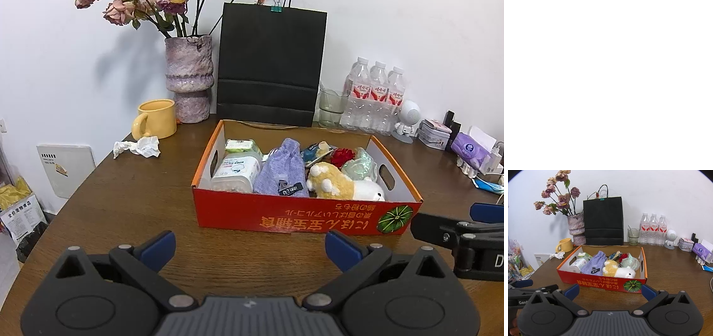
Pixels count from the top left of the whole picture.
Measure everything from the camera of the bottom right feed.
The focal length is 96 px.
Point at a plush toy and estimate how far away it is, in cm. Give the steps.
Position in the image: (619, 271)
Edges: (603, 267), (633, 270)
Size in pixels = √((633 - 603)² + (270 - 267)²) = 30 px
True size ≈ 11.3 cm
Distance = focal length · true size / size in pixels = 96 · 11.3 / 30 = 36.2 cm
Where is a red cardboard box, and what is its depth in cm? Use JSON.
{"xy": [600, 283], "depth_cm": 31.3}
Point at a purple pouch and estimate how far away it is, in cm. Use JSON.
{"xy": [596, 263], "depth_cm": 42.0}
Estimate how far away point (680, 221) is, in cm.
51.8
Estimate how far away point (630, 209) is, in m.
0.58
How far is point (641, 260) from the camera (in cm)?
41.0
